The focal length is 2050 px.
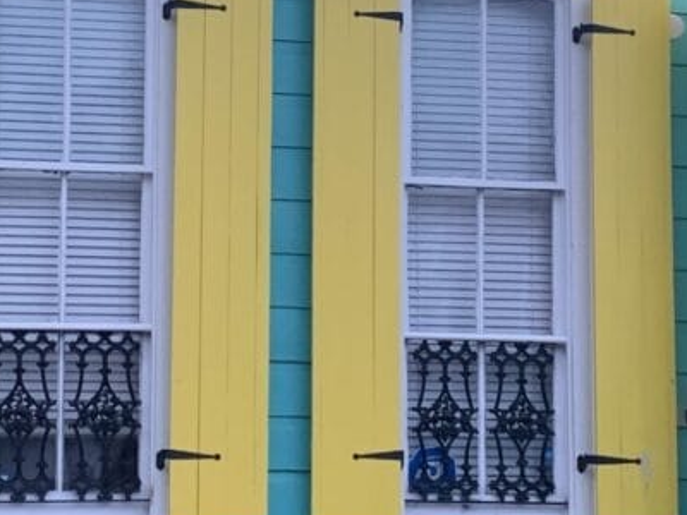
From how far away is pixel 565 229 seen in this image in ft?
31.5

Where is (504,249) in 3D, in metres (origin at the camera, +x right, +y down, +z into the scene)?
(0.74, -0.04, 9.58)

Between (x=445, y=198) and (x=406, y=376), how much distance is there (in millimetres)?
858

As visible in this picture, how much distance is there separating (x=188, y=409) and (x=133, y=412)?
29cm

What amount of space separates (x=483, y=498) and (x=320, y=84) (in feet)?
6.63

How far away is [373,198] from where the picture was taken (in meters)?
9.18

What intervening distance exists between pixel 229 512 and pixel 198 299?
93cm

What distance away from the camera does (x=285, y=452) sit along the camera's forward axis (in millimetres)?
9102

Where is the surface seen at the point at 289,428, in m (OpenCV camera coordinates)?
(-0.24, 0.75, 9.11)

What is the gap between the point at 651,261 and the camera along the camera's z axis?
954 cm

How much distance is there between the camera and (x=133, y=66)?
9149 mm

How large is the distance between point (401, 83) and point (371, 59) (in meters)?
0.21

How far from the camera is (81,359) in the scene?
8958 millimetres

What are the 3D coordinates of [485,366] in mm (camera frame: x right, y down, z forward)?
(648, 499, 9511)

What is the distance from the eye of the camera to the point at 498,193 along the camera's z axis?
9.58m

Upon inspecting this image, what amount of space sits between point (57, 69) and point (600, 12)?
2536 millimetres

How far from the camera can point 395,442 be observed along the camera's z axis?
9.14 m

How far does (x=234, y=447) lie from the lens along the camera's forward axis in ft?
29.2
